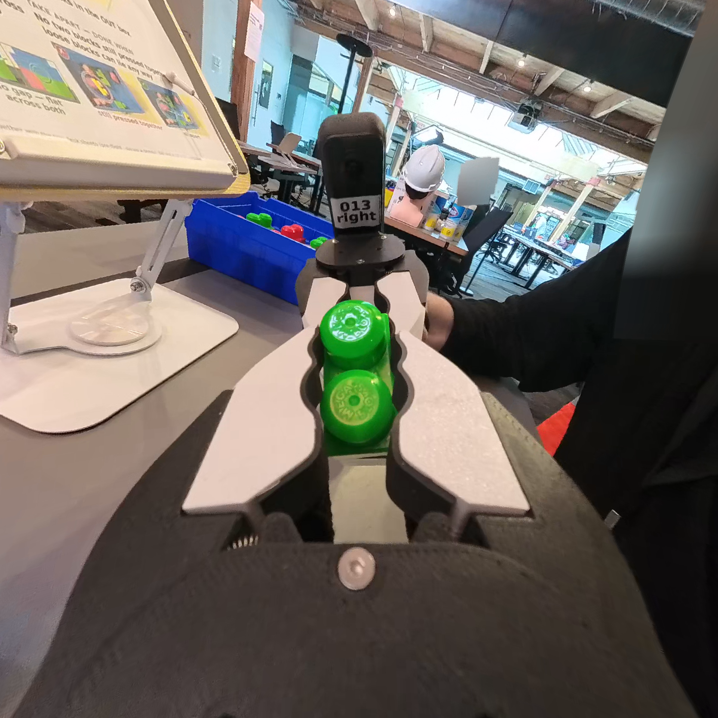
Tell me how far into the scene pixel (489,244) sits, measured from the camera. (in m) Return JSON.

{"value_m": 4.927}

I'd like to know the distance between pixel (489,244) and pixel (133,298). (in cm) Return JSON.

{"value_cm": 547.1}

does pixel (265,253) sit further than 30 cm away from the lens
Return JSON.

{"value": true}

